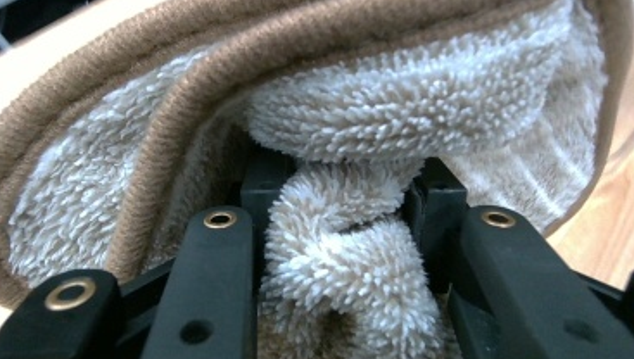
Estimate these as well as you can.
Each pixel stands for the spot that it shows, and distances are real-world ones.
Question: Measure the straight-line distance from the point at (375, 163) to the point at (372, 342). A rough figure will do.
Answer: ~0.04 m.

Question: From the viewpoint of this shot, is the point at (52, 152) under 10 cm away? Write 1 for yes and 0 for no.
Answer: 1

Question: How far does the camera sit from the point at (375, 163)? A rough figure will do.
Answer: ~0.08 m.

